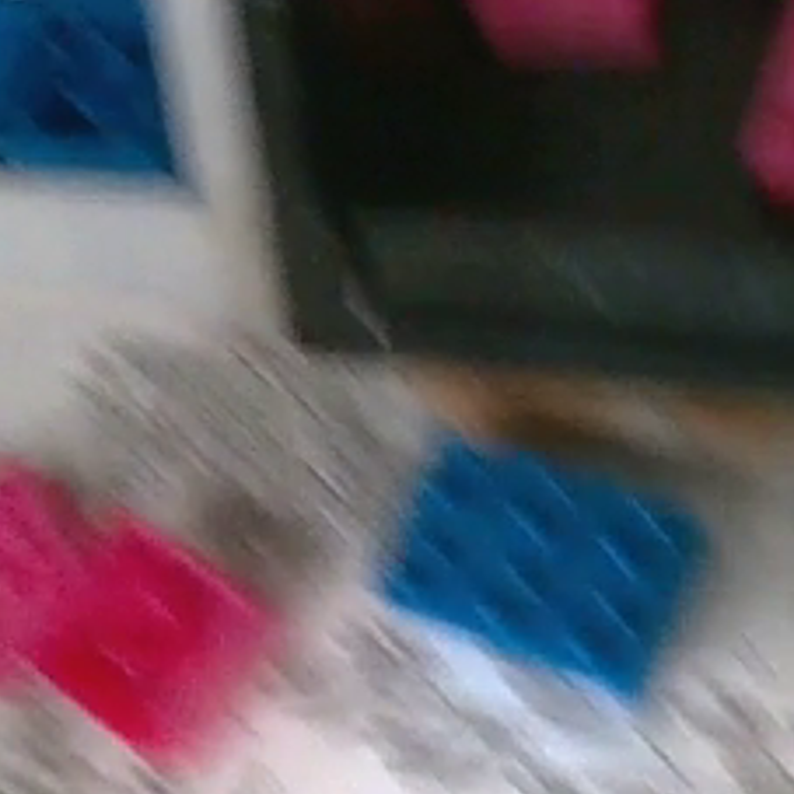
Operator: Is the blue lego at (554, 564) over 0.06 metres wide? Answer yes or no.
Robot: No.
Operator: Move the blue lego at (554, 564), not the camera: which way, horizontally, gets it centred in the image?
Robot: left
